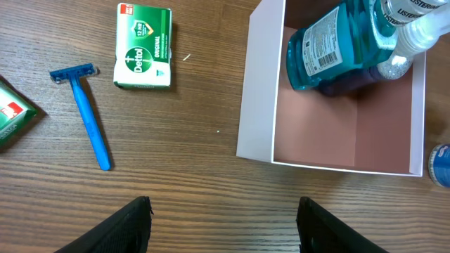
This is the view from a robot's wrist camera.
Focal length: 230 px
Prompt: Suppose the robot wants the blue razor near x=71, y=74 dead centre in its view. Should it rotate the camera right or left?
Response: Left

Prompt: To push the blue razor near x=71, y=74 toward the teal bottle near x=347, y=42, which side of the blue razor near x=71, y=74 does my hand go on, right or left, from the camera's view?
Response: Left

